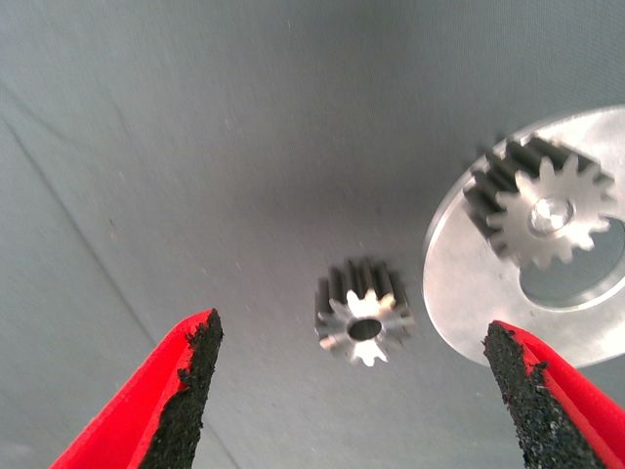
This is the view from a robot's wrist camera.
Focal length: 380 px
Distance from camera to the disc located at (469, 294): does it exceed 0.09 m?
A: No
B: Yes
-> B
distance from camera to the seated gear located at (545, 211)?
A: 0.191 m
B: 0.121 m
-> B
camera to pixel (293, 234) distance pls
A: 0.110 m
B: 0.167 m
-> B
Distance of the loose gear located at (365, 325) from the lens?
A: 0.316 m
B: 0.167 m
-> B
What distance separates pixel (138, 257) from the camera?
A: 0.172 m
B: 0.113 m
C: 0.075 m
-> A
How far away does pixel (274, 21) sit from the point where this was shot?
A: 0.213 m
B: 0.127 m
-> B
Can you tell how far pixel (105, 340) is from the camera?
A: 0.196 m
B: 0.128 m
-> A
Can you measure the disc located at (469, 294) to the seated gear located at (545, 211)?
A: 0.061 m
B: 0.034 m
-> A
